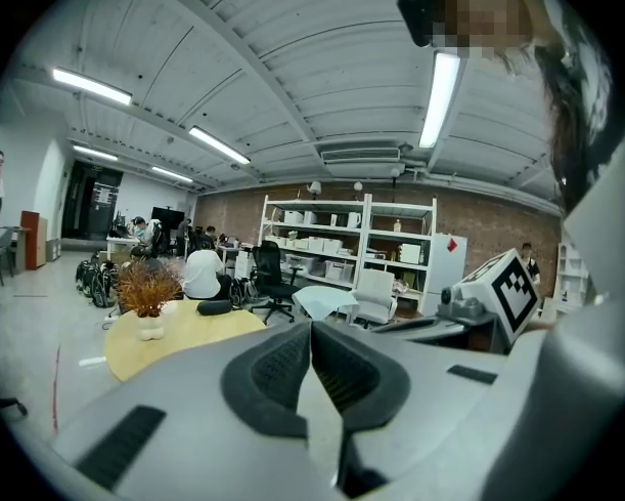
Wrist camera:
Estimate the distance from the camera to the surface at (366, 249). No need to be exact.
I'd estimate 2.2 m.
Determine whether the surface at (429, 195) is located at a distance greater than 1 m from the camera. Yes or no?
Yes.
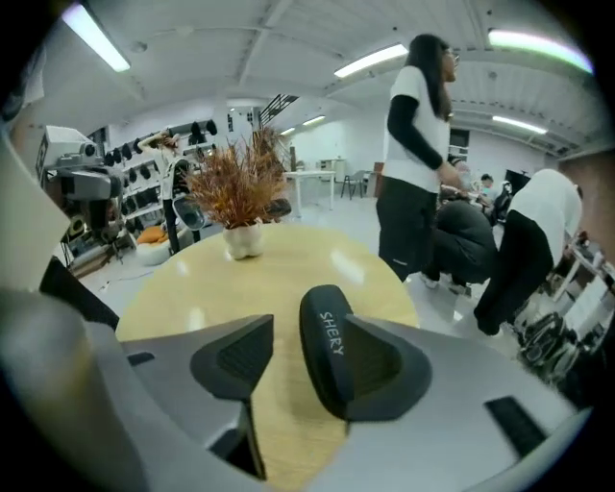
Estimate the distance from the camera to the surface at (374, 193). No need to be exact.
I'd estimate 3.6 m.
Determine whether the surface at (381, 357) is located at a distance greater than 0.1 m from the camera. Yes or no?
No.
